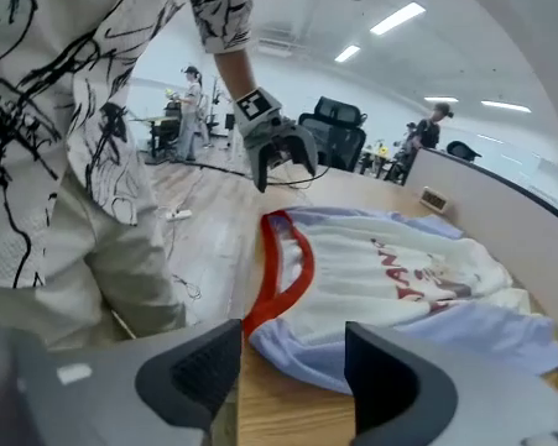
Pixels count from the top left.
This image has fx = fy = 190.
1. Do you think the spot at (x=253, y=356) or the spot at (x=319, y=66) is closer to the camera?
That would be the spot at (x=253, y=356).
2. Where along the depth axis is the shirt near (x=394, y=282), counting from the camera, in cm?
That's 23.5 cm.
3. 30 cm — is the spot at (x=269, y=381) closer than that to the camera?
yes
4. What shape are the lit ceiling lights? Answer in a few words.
Long, thin rectangles
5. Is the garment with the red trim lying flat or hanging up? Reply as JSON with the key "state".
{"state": "lying flat"}
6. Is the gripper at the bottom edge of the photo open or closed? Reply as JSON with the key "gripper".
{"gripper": "open"}
